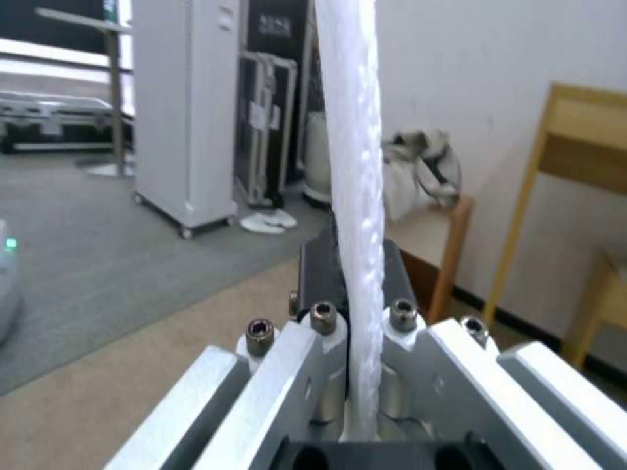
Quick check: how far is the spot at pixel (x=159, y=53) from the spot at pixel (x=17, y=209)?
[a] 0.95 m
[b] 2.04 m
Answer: a
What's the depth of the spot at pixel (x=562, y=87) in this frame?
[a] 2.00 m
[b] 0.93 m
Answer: b
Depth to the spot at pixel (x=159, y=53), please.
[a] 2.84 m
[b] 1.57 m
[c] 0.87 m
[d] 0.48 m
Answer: b
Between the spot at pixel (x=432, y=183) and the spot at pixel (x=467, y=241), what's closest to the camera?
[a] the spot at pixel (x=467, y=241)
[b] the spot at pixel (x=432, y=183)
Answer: b
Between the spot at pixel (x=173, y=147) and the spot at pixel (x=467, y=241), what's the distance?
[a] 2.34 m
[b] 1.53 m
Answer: b
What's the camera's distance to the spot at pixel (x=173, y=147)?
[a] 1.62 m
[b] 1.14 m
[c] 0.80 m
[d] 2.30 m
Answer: a
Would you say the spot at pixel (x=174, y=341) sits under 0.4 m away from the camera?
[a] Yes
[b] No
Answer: b
